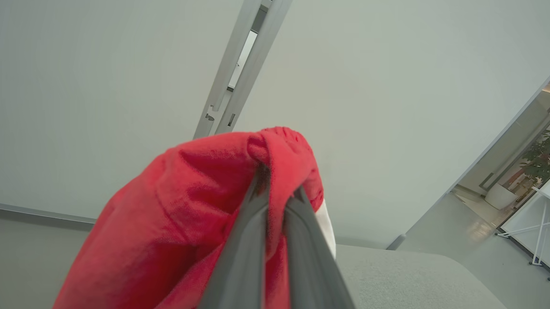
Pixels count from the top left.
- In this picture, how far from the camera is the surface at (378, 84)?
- 64.2 centimetres
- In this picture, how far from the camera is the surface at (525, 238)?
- 279.6 centimetres
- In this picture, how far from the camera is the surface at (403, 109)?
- 71.3 centimetres
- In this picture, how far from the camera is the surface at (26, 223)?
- 56.9 centimetres
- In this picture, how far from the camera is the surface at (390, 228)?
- 108.1 centimetres
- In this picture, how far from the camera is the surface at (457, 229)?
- 249.1 centimetres
